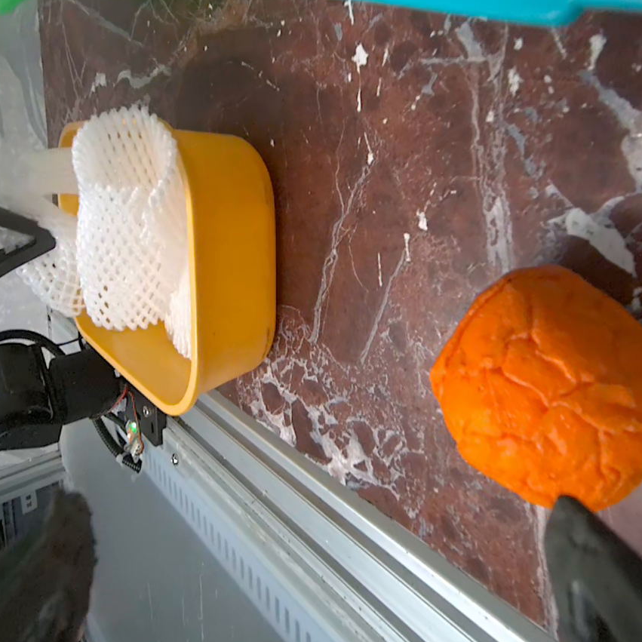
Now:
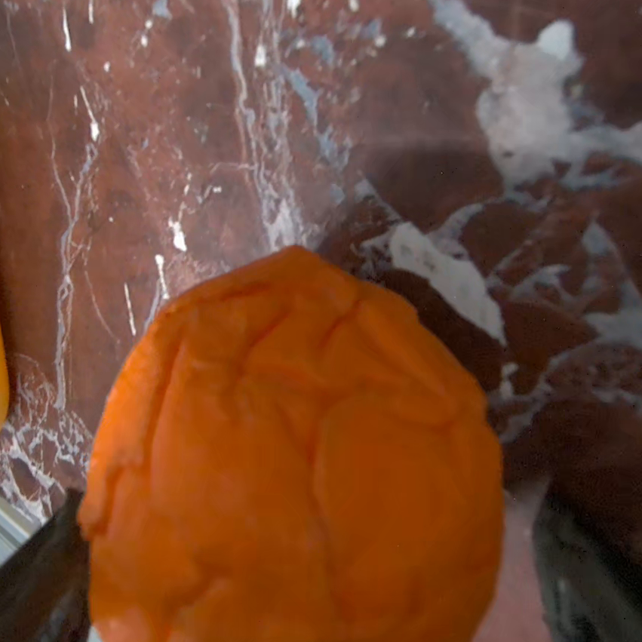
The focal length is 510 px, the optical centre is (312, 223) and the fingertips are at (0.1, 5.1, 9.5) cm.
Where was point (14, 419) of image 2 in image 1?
[272, 353]
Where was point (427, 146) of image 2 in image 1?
[591, 165]
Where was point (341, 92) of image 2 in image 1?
[540, 136]
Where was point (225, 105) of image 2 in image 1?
[464, 143]
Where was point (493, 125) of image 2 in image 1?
[630, 154]
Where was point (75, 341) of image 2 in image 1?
[333, 293]
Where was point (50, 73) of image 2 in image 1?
[343, 124]
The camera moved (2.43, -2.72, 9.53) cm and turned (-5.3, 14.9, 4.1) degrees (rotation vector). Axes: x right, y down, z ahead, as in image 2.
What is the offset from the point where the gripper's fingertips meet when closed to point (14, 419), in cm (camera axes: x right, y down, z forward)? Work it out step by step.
In image 1: (272, 353)
Lens distortion: small
Without the rotation = (272, 353) rotated by (5.3, -14.9, -4.1) degrees = (143, 317)
Disparity in x = 143 - 14 = 129 px
Pixels from centre = 143 - 312 = -169 px
Depth = (focal length * move right - pixels from centre * move ahead) / disparity = (510 * 2.43 - (-169) * 9.53) / 129 = (1239.3 - (-1610.57)) / 129 = 2849.87 / 129 = 22.1 cm
Right of the camera: about -12.9 cm
Down from the camera: about 7.9 cm
From the fingertips = (right, down, depth) - fingertips = (-12.9, 7.9, 22.1) - (0.1, 5.1, 9.5) = (-13.0, 2.8, 12.6) cm
Would closing now pinch that exact spot? no
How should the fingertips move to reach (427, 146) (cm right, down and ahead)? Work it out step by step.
In image 1: (591, 165)
Lens distortion: small
Without the rotation = (591, 165) rotated by (5.3, -14.9, -4.1) degrees = (434, 111)
Disparity in y = 111 - 146 = -35 px
Pixels from centre = 111 - 223 = -112 px
Depth = (focal length * move down - pixels from centre * move ahead) / disparity = (510 * (-2.72) - (-112) * 9.53) / (-35) = (-1387.2 - (-1067.36)) / (-35) = -319.84 / (-35) = 9.1 cm
Right of the camera = (x - centre x) * depth / focal length = (427 - 312) * 9.1 / 510 = 2.1 cm
Down from the camera = (y - centre y) * depth / focal length = (146 - 223) * 9.1 / 510 = -1.4 cm
From the fingertips = (right, down, depth) - fingertips = (2.1, -1.4, 9.1) - (0.1, 5.1, 9.5) = (2.0, -6.5, -0.4) cm
Would closing now pinch that exact spot? no
